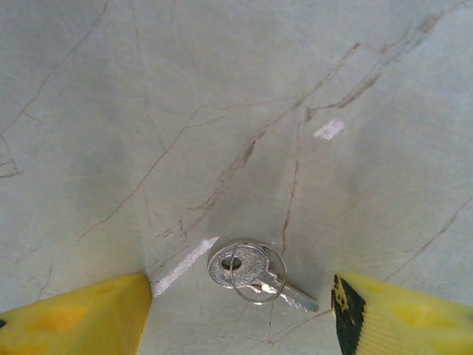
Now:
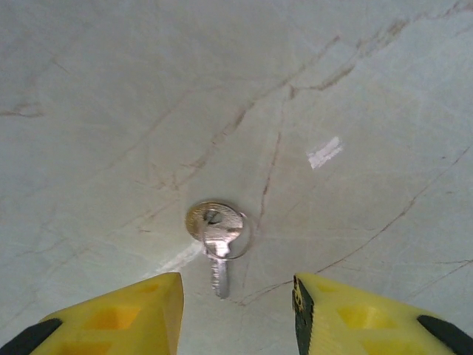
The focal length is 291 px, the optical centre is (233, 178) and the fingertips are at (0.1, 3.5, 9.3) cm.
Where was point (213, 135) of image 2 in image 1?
[221, 173]
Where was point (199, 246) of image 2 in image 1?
[218, 291]
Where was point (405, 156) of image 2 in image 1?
[444, 169]
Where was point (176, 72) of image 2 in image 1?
[168, 106]
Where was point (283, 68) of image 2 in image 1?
[295, 87]
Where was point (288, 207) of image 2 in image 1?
[313, 239]
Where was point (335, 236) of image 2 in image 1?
[368, 262]
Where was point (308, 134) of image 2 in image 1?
[330, 159]
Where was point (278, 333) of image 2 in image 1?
out of view
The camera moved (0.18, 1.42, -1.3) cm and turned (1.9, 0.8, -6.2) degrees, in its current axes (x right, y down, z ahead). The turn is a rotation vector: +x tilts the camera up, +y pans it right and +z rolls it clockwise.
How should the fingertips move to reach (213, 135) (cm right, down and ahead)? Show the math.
In image 1: (221, 173)
Lens distortion: small
Corrected for the turn = (221, 173) rotated by (-1.9, -0.8, 6.2) degrees = (217, 181)
Shift in y = 181 - 135 = 46 px
Pixels from centre = 181 - 178 = 3 px
Depth = (focal length * move down - pixels from centre * move ahead) / shift = (291 * 1.42 - 3 * (-1.3)) / 46 = (413.22 - (-3.9)) / 46 = 417.12 / 46 = 9.1 cm
Right of the camera = (x - centre x) * depth / focal length = (213 - 233) * 9.1 / 291 = -0.6 cm
Down from the camera = (y - centre y) * depth / focal length = (135 - 178) * 9.1 / 291 = -1.3 cm
From the fingertips = (right, down, depth) - fingertips = (-0.6, -1.3, 9.1) - (0.1, 3.5, 9.3) = (-0.7, -4.8, -0.2) cm
Between the fingers? no
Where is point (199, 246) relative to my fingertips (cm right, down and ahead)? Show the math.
In image 1: (218, 291)
Lens distortion: small
Corrected for the turn = (218, 291) rotated by (-1.9, -0.8, 6.2) degrees = (201, 300)
Shift in y = 300 - 246 = 54 px
Pixels from centre = 300 - 178 = 122 px
Depth = (focal length * move down - pixels from centre * move ahead) / shift = (291 * 1.42 - 122 * (-1.3)) / 54 = (413.22 - (-158.6)) / 54 = 571.82 / 54 = 10.6 cm
Right of the camera = (x - centre x) * depth / focal length = (199 - 233) * 10.6 / 291 = -1.2 cm
Down from the camera = (y - centre y) * depth / focal length = (246 - 178) * 10.6 / 291 = 2.5 cm
From the fingertips = (right, down, depth) - fingertips = (-1.2, 2.5, 10.6) - (0.1, 3.5, 9.3) = (-1.3, -1.0, 1.3) cm
Between the fingers? no
